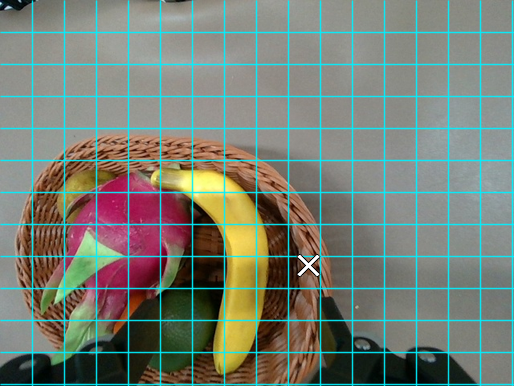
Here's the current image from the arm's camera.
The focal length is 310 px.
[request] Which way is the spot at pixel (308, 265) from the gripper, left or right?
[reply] right
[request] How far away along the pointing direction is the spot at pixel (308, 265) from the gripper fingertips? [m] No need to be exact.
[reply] 0.07 metres
